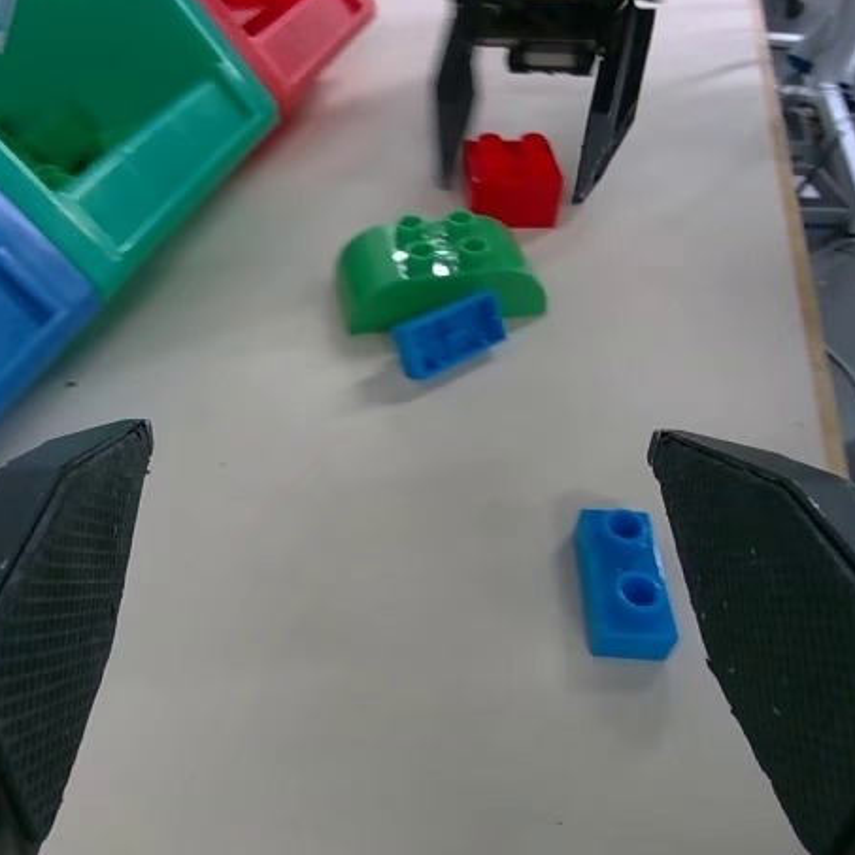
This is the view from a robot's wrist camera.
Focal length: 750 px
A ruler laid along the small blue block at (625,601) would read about 3.2 centimetres.
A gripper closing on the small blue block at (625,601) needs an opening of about 1.7 centimetres.
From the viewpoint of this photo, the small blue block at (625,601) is 15.0 centimetres away.
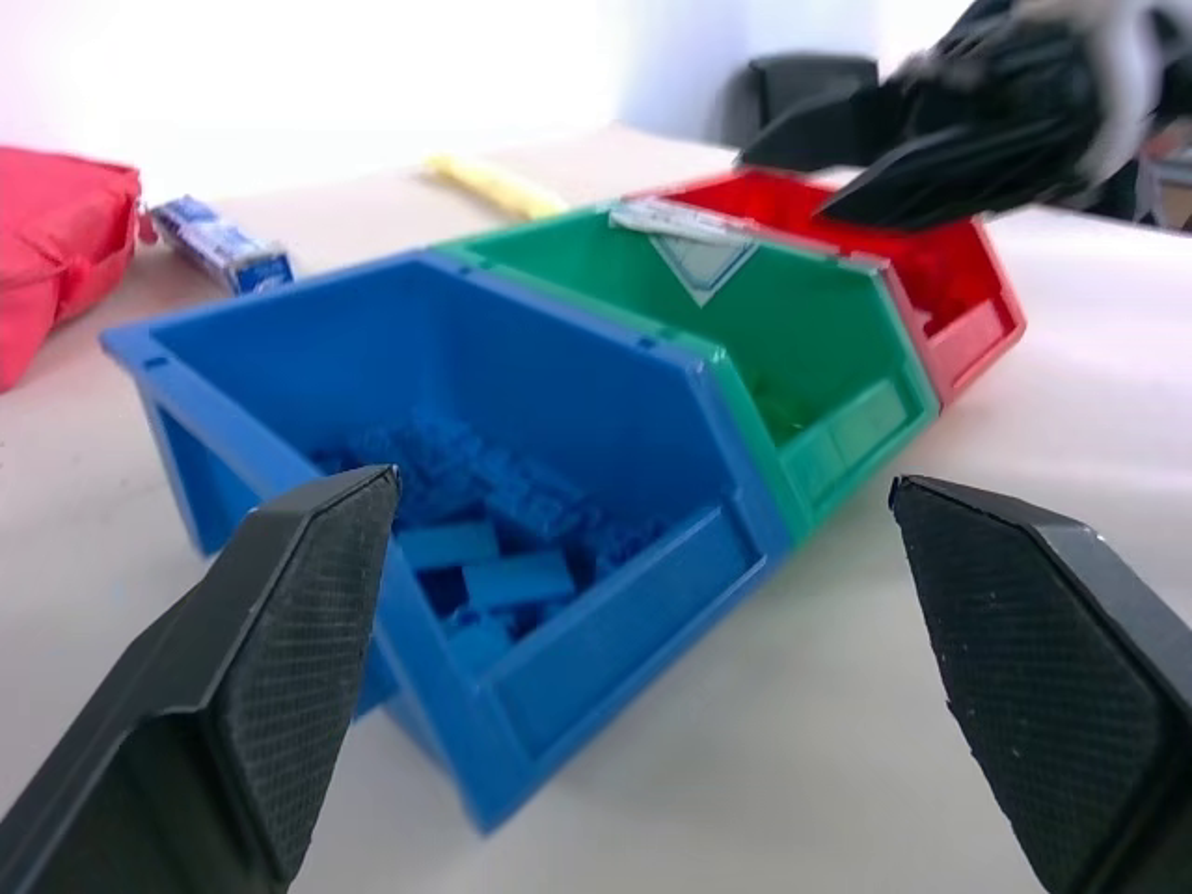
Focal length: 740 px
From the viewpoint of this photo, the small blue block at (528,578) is 22.4 centimetres away.
